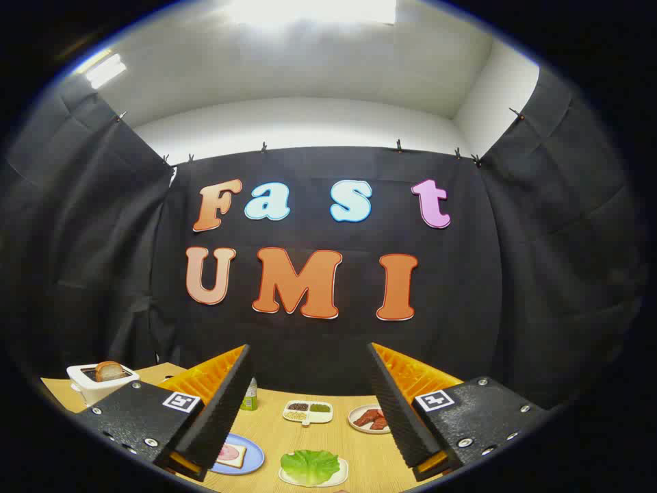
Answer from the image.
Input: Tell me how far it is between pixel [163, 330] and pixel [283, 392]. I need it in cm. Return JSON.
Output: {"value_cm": 79.5}
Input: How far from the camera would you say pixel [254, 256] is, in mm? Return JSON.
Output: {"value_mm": 1010}
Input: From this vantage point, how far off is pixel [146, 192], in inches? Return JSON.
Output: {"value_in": 42.9}
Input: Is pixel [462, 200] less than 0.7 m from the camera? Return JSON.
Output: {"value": false}
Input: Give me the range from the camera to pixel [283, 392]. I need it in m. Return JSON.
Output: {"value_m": 0.760}
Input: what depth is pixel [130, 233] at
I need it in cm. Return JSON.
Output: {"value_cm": 95.2}
